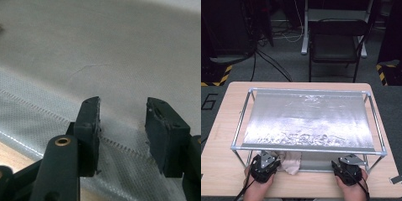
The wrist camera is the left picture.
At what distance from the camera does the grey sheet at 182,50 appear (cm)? ~13.4 centimetres.
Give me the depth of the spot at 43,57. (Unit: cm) ~14.3 centimetres.
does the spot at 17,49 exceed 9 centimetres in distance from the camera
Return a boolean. True
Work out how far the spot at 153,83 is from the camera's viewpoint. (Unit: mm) ~114 millimetres.
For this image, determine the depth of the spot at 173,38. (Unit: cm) ~14.4 centimetres.
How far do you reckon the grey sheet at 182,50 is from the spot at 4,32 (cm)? ~15.5 centimetres.
